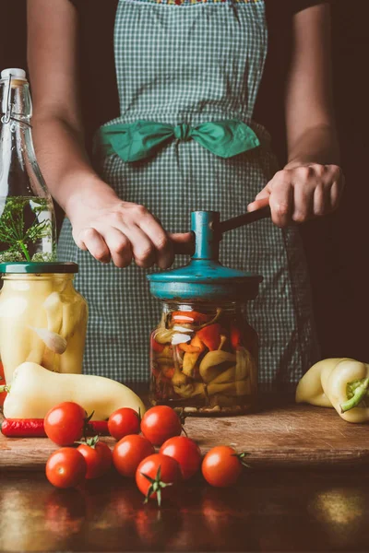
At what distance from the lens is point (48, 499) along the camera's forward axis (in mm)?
762

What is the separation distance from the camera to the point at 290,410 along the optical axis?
3.72 ft

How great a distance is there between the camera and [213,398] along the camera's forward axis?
1.06 metres

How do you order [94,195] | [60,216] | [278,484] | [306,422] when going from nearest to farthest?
[278,484]
[306,422]
[94,195]
[60,216]

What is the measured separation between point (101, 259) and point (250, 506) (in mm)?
522

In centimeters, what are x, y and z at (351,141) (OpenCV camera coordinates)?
(56, -46, 236)

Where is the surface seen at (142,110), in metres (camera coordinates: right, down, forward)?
(-0.10, -0.40, 1.68)

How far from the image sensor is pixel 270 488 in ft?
2.63

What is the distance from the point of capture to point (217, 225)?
3.67ft

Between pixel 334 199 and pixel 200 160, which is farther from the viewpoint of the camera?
pixel 200 160

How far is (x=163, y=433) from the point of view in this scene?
0.89 m

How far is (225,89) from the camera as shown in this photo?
5.50 ft

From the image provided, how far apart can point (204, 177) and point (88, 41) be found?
447 millimetres

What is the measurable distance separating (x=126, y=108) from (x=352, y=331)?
1123mm

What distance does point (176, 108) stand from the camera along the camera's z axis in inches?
64.8

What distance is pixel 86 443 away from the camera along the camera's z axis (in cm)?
82

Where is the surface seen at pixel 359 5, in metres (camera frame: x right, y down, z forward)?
(0.57, -0.89, 2.30)

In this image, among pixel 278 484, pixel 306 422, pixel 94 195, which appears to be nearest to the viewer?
pixel 278 484

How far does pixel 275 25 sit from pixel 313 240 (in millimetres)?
825

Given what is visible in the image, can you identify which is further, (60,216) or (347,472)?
(60,216)

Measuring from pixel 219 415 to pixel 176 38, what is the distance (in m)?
0.98

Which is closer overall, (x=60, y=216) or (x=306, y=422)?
(x=306, y=422)

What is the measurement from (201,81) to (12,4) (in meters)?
0.92
